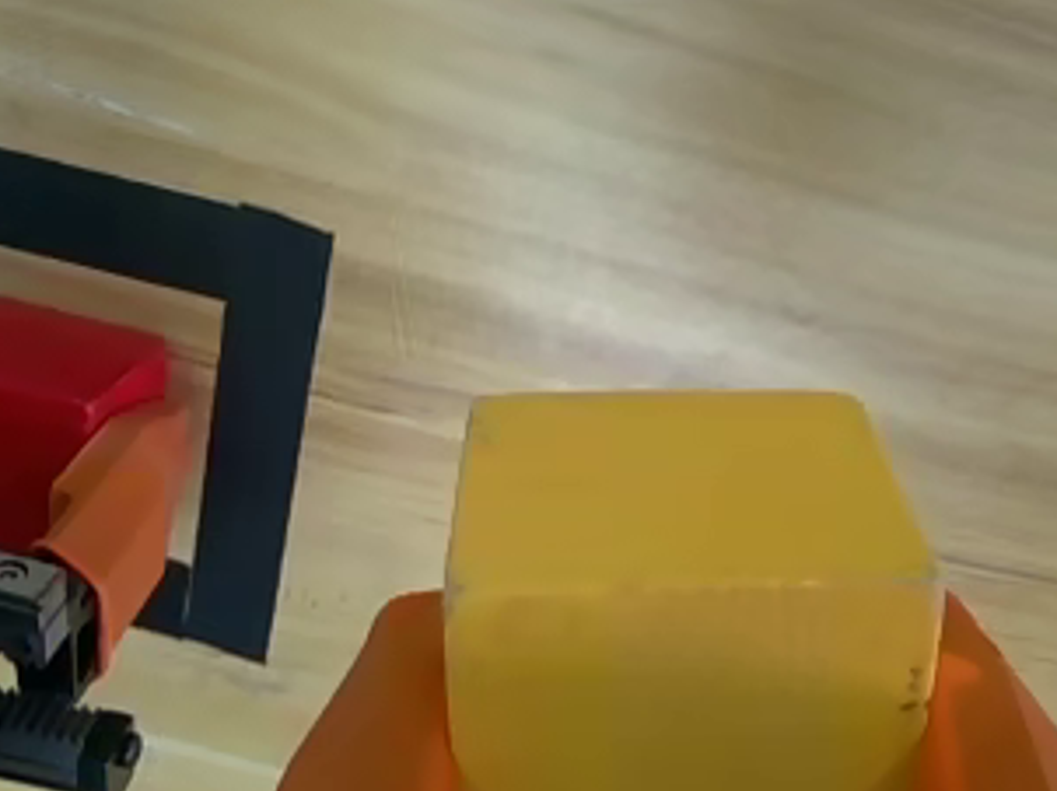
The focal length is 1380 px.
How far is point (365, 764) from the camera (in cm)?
11.3
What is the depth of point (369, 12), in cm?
25.3
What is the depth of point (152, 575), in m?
0.258
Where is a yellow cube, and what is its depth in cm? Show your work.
Location: (691, 593)
Opposite edges: (446, 675), (932, 675)
Span in pixels = 932 - 446 = 486 px
Actual span ~ 4.1 cm
Distance from the camera = focal length * actual span / span in pixels = 1380 * 4.1 / 486 = 11.6 cm
